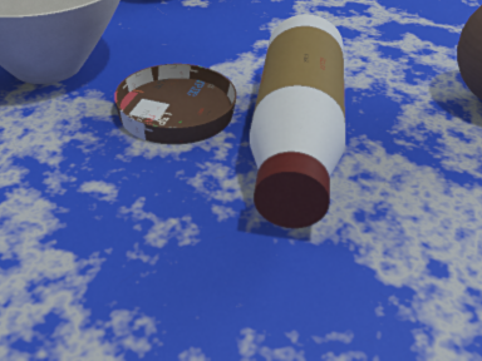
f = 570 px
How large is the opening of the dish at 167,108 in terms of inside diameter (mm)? 64
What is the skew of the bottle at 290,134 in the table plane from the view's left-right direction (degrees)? 82
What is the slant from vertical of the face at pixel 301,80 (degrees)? 88
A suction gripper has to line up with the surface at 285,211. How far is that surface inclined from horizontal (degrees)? 90
